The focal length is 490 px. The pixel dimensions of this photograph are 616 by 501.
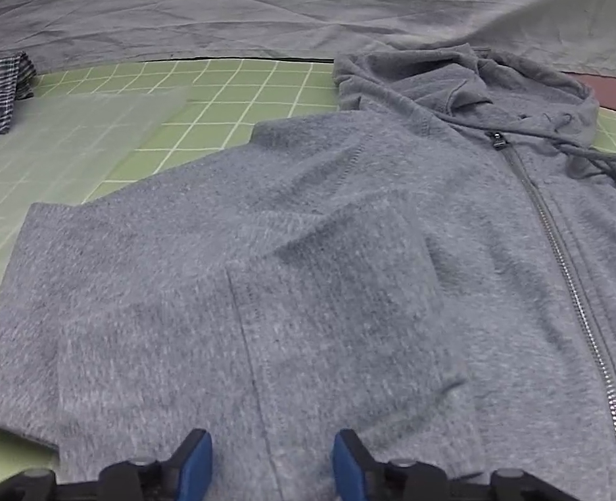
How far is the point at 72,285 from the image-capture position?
0.705ft

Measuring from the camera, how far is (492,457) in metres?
0.152

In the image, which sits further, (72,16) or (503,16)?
(72,16)

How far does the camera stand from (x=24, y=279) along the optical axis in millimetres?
212

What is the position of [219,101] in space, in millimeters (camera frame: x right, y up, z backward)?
(-78, 136, -425)

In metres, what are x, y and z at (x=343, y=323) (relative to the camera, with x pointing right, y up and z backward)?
(0.013, -0.026, -0.175)

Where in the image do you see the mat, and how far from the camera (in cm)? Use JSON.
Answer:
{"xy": [214, 95], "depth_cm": 43.8}

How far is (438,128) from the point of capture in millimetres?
312

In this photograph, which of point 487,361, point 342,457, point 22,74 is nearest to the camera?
point 342,457

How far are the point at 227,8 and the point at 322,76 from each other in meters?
0.152

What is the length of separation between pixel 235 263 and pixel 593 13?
510mm

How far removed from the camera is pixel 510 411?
0.166 metres

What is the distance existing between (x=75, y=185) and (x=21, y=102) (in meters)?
0.267

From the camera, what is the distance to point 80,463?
132 mm

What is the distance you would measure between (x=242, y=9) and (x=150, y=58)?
12.4 cm

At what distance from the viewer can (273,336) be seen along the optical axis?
0.174 m

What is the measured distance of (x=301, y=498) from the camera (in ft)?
0.435

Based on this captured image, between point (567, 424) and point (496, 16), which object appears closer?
point (567, 424)
